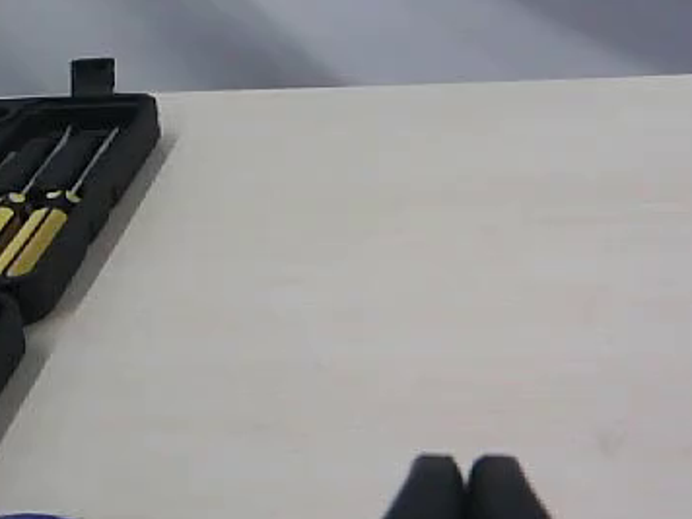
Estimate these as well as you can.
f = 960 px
From point (576, 240), how far is point (300, 6) in cm? Roughly is fine. Answer: 48
Who's farther from the camera here, point (269, 255) or point (494, 98)? Answer: point (494, 98)
I'd like the distance from the camera to point (276, 216). Measure in cm. Roughly is fine. Answer: 54
Quick one: point (576, 240) or point (300, 6), which is farther out from the camera? Answer: point (300, 6)
How far is point (543, 187) from me, looking through this camera in cm? Roughly is fine. Answer: 54
What is the distance between the camera and point (201, 135) in cm? Roughly is fine. Answer: 64
Quick check: how far is point (543, 187) from point (276, 216) in cm? Roughly is fine. Answer: 15
